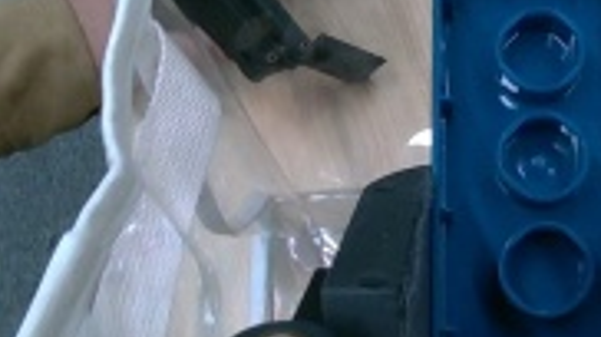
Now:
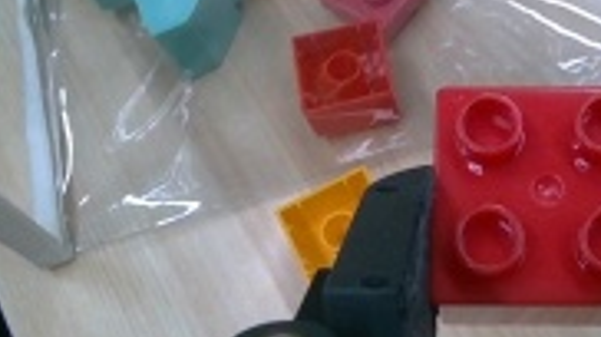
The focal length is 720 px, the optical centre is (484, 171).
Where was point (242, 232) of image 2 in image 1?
out of view
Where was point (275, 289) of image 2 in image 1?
out of view
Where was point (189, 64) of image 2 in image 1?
out of view
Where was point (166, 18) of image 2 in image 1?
out of view
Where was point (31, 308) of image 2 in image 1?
out of view
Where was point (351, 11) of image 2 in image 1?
out of view
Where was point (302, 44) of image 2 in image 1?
out of view
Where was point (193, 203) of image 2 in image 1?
out of view
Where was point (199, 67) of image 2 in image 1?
out of view
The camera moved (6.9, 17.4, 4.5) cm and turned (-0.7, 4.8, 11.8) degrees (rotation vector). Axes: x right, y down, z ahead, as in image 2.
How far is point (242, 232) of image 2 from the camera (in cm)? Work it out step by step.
Same point in image 1: out of view, so can't triangulate
Depth: about 24.7 cm
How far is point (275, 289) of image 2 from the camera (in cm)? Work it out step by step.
Same point in image 1: out of view, so can't triangulate
Depth: about 23.9 cm
